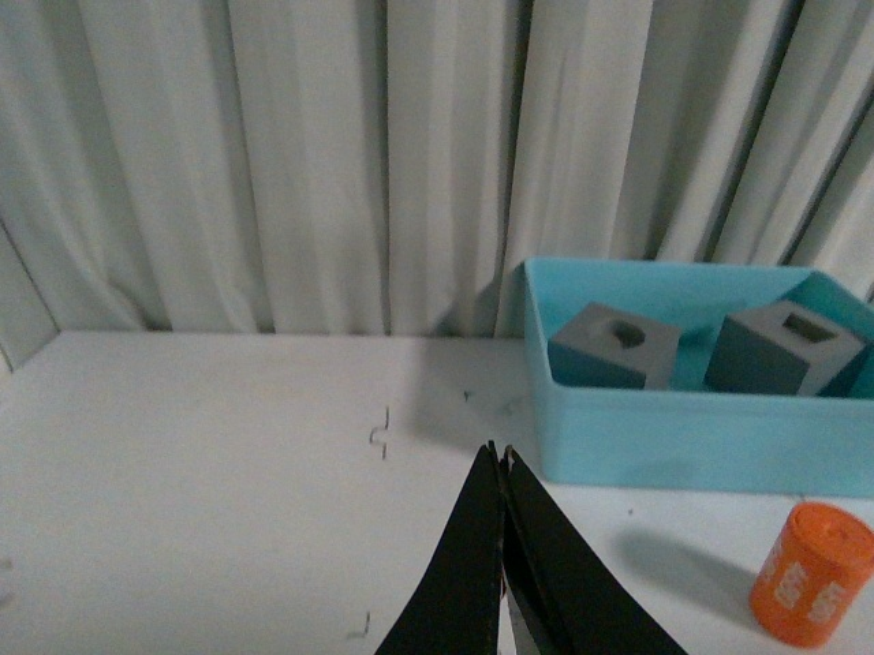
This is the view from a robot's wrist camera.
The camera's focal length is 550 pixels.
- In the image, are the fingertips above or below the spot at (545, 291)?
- Below.
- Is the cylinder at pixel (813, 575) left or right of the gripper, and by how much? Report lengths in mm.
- Right 205 millimeters.
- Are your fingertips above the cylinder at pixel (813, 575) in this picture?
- Yes.
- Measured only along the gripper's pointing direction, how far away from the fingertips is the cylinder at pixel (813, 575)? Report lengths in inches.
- About 4.7 inches.
